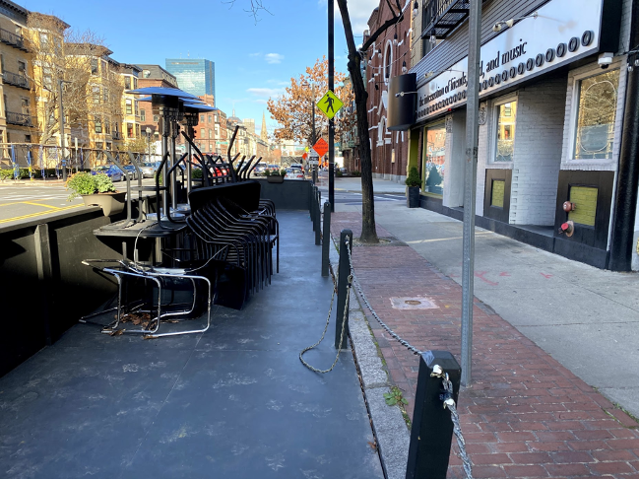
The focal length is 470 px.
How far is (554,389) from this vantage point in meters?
3.46

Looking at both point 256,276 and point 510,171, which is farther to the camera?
point 510,171

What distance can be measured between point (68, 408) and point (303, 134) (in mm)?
50425

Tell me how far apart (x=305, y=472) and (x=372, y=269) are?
16.7 feet

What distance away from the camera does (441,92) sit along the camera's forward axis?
13.2 metres

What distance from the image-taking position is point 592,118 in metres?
7.52

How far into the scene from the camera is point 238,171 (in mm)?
11367

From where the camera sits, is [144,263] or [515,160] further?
[515,160]

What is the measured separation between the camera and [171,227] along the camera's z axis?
5.54 m

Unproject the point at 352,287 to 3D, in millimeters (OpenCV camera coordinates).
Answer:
(446, 638, 6309)

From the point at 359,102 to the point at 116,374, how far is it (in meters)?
7.53

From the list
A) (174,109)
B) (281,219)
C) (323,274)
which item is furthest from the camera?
(281,219)

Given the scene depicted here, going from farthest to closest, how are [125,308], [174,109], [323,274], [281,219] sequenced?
[281,219]
[174,109]
[323,274]
[125,308]

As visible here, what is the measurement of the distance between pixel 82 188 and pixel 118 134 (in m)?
66.7

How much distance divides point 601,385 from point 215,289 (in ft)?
12.8

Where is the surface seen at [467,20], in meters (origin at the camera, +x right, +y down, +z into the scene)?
(3.75, -5.59, 11.88)

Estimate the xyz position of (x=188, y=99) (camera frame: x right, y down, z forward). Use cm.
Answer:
(-251, -269, 891)

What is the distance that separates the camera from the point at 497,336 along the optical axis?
456 cm

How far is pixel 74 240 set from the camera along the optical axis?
15.7 ft

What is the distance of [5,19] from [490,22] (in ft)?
157

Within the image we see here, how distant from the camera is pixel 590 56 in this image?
7160 millimetres

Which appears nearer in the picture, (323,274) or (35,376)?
(35,376)

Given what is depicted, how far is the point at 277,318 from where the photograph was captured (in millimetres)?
5195
